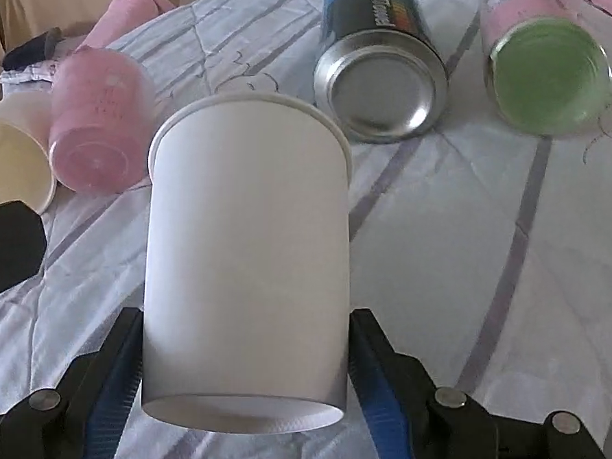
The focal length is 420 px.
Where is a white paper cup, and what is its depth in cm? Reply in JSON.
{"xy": [249, 250], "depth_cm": 9.7}
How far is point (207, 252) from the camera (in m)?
0.099
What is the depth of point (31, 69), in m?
1.158
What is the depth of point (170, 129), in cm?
12.8
